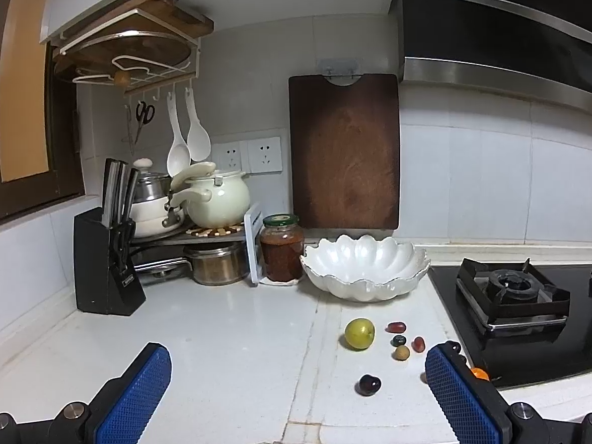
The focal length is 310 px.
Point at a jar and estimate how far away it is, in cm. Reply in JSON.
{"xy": [283, 236], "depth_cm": 67.9}
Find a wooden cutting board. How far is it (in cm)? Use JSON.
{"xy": [345, 129], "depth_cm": 69.2}
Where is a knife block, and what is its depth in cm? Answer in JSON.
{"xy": [106, 291], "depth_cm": 56.7}
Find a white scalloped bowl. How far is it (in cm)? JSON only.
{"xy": [356, 270], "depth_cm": 73.9}
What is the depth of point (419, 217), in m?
0.765
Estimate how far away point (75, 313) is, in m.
0.597
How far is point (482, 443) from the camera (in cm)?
6.4
